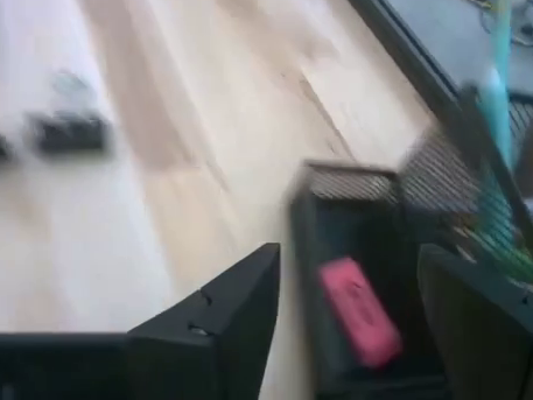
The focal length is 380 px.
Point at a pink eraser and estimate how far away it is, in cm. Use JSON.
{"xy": [353, 314], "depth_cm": 18.3}
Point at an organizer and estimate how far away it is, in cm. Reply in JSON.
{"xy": [430, 202], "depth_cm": 18.7}
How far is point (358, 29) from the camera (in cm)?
32.1
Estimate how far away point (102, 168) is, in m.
0.184
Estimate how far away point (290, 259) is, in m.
0.193
